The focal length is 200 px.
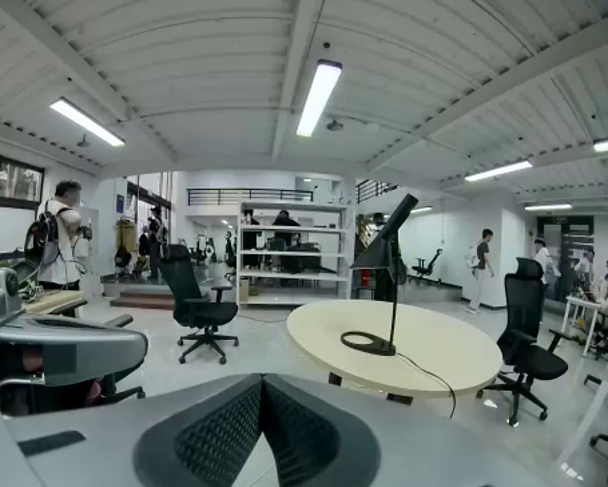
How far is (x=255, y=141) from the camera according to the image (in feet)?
10.84

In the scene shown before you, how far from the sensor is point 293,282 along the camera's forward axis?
4.61 m

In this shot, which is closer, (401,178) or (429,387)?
(429,387)

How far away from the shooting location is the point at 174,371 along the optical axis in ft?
4.45

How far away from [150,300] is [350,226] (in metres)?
3.97

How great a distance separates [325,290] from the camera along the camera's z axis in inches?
170.71

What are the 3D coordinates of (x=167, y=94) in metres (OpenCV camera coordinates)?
(-1.489, -1.840, 1.836)

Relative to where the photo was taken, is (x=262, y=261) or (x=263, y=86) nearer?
(x=263, y=86)

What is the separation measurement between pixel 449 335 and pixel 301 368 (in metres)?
1.34

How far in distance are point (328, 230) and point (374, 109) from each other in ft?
6.38

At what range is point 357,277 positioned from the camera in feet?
13.09

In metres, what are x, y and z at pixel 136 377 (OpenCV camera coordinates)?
(-1.398, 1.132, 1.135)

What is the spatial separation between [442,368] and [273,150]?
11.591 ft

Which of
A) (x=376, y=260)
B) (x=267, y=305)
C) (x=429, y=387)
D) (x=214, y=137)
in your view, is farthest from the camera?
(x=267, y=305)

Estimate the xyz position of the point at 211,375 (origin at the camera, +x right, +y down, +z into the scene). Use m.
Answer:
(-0.768, 1.136, 1.411)

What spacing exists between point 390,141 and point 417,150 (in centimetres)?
57.4

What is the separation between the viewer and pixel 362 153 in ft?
12.34

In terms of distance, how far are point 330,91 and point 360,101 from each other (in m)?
0.84

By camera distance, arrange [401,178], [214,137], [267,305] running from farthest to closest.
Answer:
[401,178], [267,305], [214,137]

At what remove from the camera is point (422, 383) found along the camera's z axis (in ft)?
1.61

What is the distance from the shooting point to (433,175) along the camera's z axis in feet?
14.34

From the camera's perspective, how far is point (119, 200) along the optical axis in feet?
13.36

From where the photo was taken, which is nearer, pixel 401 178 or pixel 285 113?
pixel 285 113
